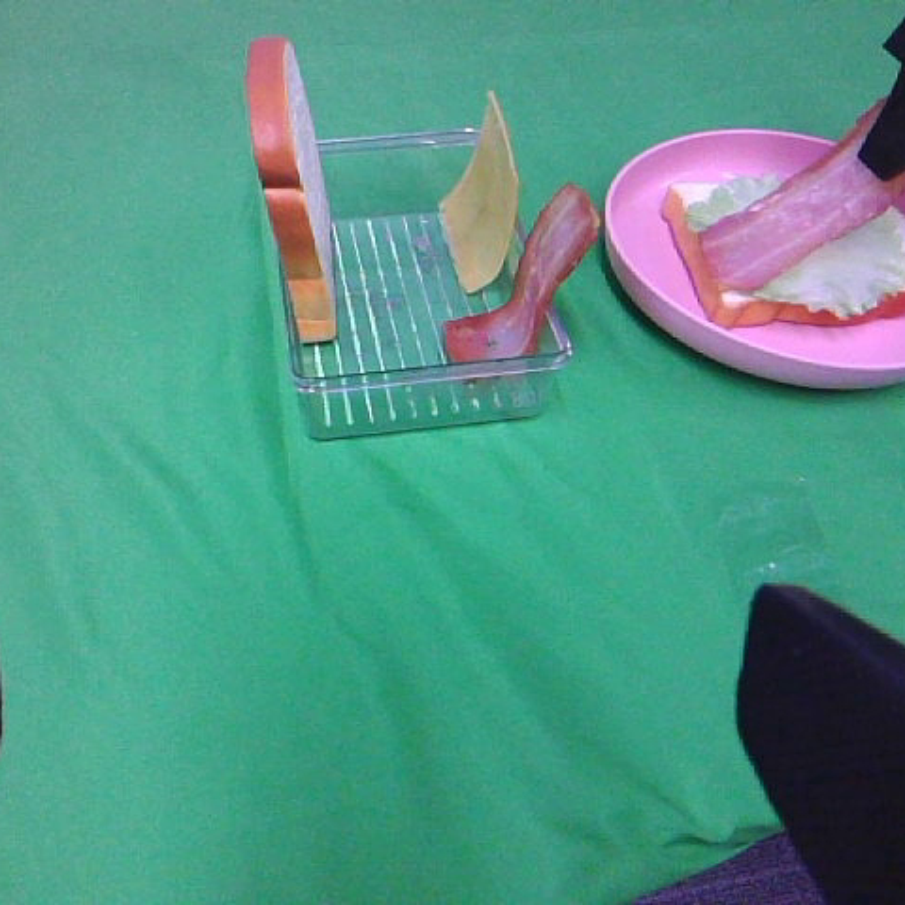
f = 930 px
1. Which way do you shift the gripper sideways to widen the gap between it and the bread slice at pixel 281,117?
Right.
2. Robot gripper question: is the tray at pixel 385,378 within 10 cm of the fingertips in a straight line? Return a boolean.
False
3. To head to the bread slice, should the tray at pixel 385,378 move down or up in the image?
Up.
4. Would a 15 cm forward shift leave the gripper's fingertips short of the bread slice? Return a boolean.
True
